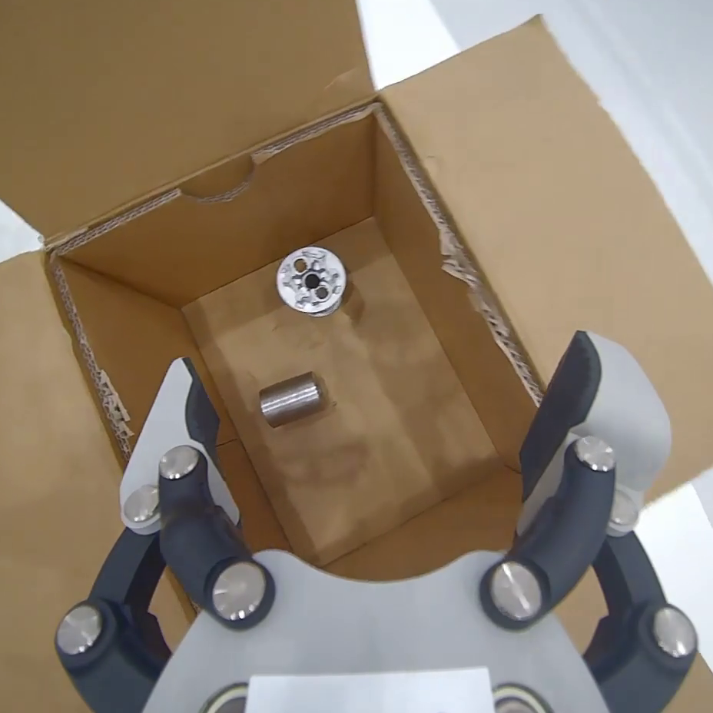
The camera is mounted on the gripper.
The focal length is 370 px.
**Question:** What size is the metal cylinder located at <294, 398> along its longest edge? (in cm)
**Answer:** The estimated length of the metal cylinder located at <294, 398> is 5.5 cm.

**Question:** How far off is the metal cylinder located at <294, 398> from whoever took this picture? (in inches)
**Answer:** The metal cylinder located at <294, 398> appears at a camera distance of 12.8 in.

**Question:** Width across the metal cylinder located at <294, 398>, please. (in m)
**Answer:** A gripper closing on the metal cylinder located at <294, 398> needs an opening of about 0.036 m.

